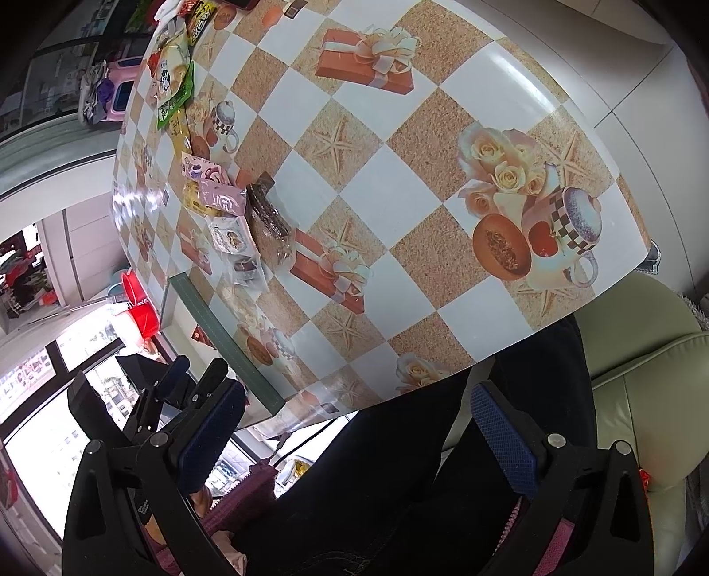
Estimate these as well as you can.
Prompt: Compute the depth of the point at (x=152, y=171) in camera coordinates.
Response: 0.339 meters

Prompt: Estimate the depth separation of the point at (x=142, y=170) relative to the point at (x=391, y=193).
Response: 0.152 meters

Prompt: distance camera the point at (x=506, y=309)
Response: 0.196 meters

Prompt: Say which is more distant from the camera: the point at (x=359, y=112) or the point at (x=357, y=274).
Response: the point at (x=357, y=274)

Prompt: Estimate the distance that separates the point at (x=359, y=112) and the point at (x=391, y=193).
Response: 0.074 meters

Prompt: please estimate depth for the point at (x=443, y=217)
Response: 0.192 meters

